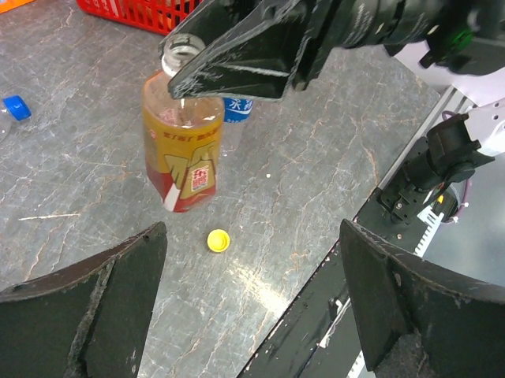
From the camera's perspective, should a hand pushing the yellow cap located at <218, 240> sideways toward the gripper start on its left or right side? Left.
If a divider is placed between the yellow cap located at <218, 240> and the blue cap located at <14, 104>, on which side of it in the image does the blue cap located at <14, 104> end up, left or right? Left.
